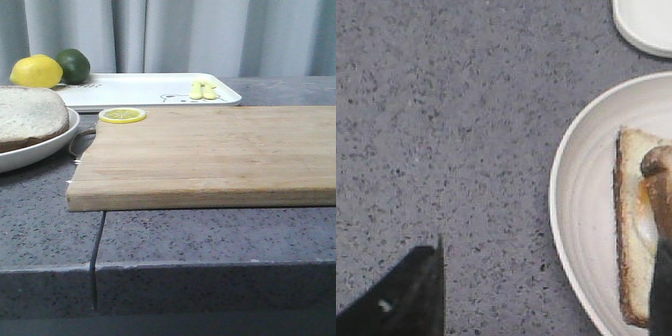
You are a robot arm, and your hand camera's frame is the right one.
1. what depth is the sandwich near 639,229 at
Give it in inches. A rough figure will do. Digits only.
11
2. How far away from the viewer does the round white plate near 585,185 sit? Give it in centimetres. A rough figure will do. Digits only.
30
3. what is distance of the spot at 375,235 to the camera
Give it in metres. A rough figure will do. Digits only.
0.28
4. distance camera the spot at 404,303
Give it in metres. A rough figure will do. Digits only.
0.09
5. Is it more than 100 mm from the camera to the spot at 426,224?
Yes
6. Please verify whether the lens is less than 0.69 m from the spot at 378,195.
Yes
